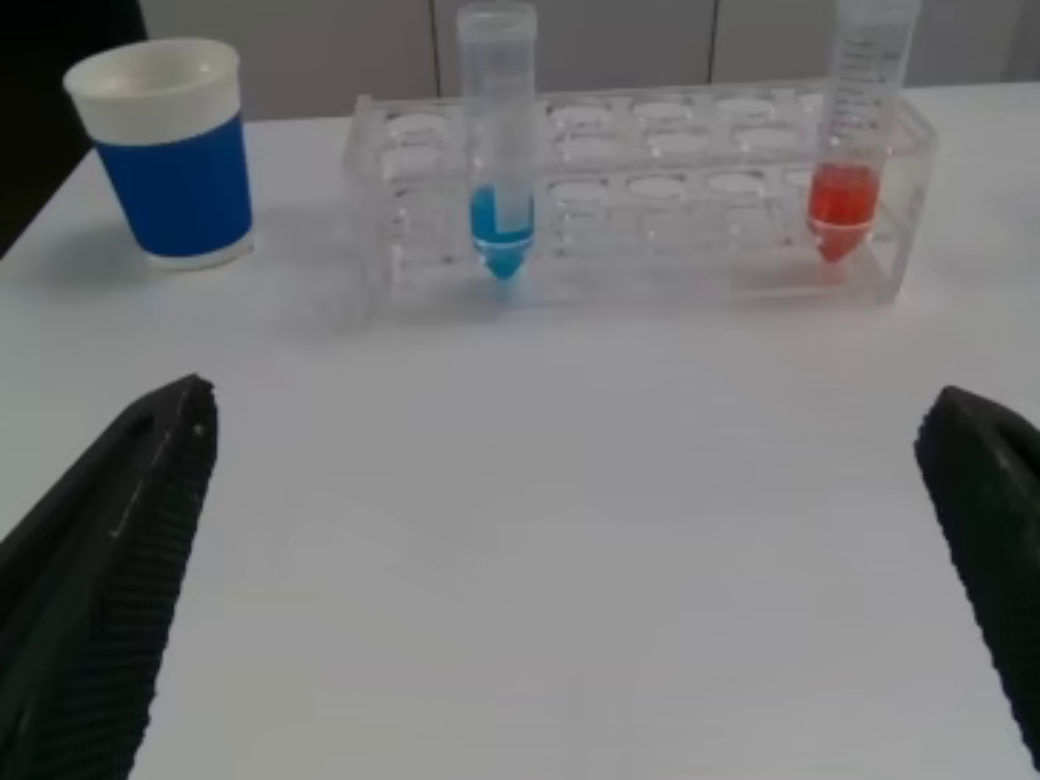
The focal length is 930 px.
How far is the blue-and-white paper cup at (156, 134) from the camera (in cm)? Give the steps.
Actual size ≈ 10.8 cm
Edges: (149, 41), (167, 266)
Apparent size = √((167 − 149)² + (266 − 41)²) = 226 px
Depth = focal length × actual size / apparent size = 930 × 10.8 / 226 = 44.4 cm
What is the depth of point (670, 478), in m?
0.329
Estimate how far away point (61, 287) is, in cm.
45.8
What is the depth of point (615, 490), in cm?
32.6
